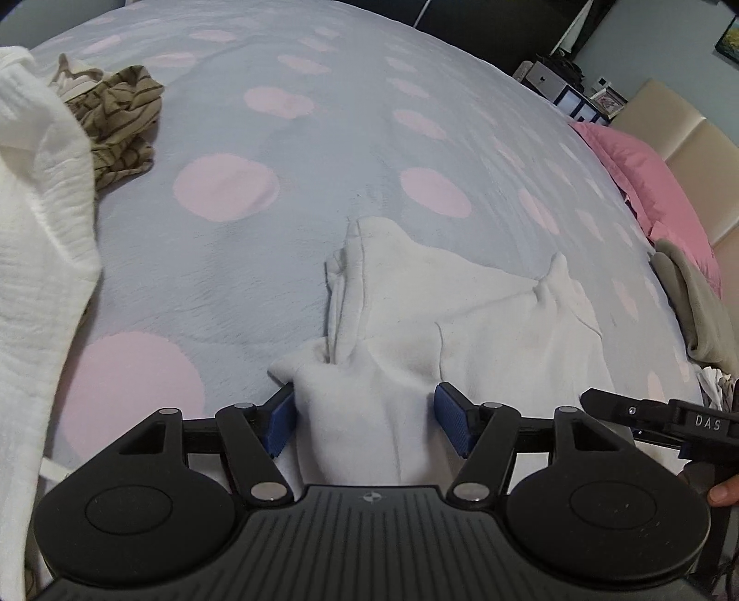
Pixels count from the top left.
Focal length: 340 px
* **the bed at 277,185 observed depth:** 22.8 cm.
* **closer: the spot at pixel 240,260 or the spot at pixel 201,362:** The spot at pixel 201,362.
* **the spot at pixel 600,138 depth estimate:** 96.2 cm.
* **the spot at pixel 605,132 camera distance:** 95.5 cm.
* **closer to viewer the spot at pixel 326,205 vs the spot at pixel 614,334:** The spot at pixel 326,205.
* **the spot at pixel 161,90 camera depth:** 19.4 cm.
* **distance between the bed at 277,185 and the spot at pixel 614,334:** 36.9 cm.
